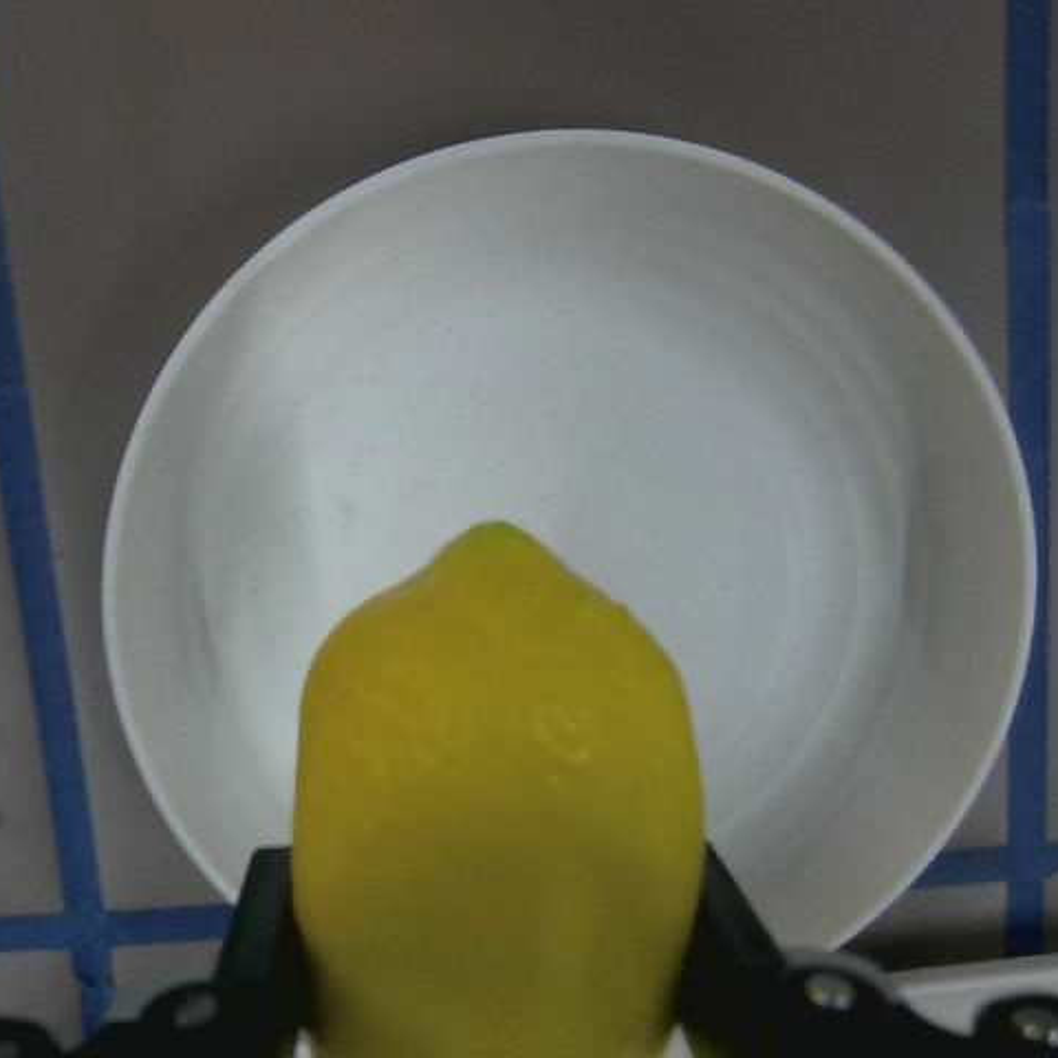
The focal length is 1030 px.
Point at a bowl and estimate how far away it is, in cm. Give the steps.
Position in the image: (616, 342)
Endpoints: (116, 490), (1032, 563)
Size in the image = √((1032 - 116)² + (563 - 490)²) = 919 px
True size ≈ 19.2 cm
Depth = focal length × true size / size in the image = 1030 × 19.2 / 919 = 21.5 cm
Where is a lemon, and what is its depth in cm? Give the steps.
Position in the image: (499, 836)
Endpoints: (296, 790), (699, 790)
Size in the image = 699 - 296 = 403 px
True size ≈ 5.1 cm
Depth = focal length × true size / size in the image = 1030 × 5.1 / 403 = 13.0 cm
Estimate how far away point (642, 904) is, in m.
0.12
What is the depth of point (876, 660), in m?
0.24
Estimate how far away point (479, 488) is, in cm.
23.5
